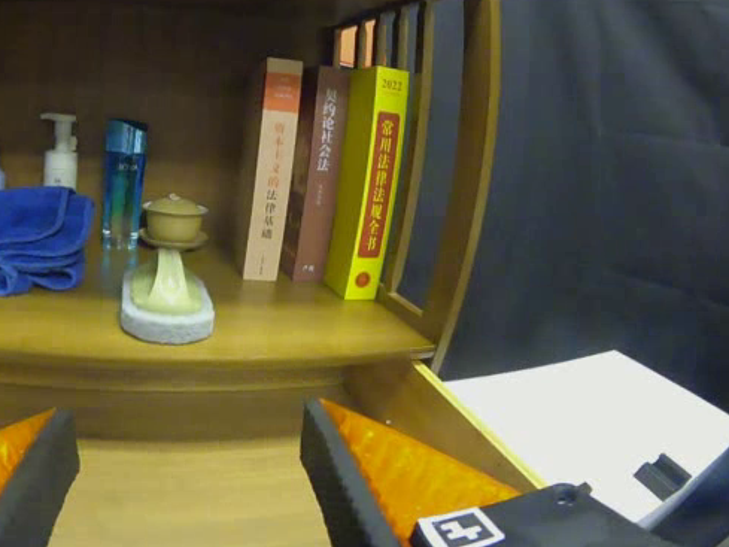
Query: Report the depth value at the point at (595, 327). Answer in inches.
Result: 63
Query: Any idea how far the point at (562, 385) is from the point at (595, 327), in inches?
Result: 39
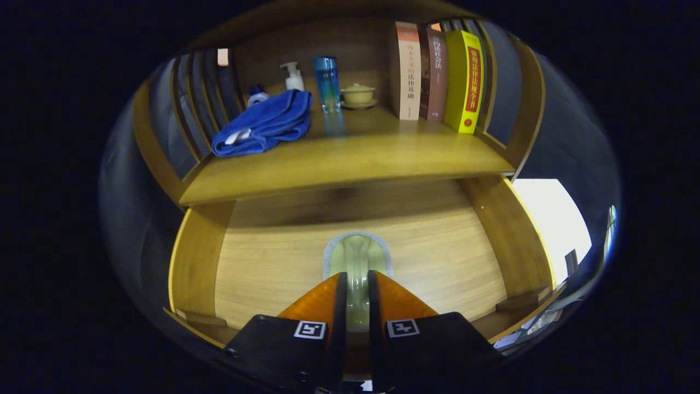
Query: Report the depth value at the point at (483, 261). Answer in inches.
Result: 9
Query: Any idea how far the point at (483, 261) is from the point at (212, 207), in inches?
Result: 20
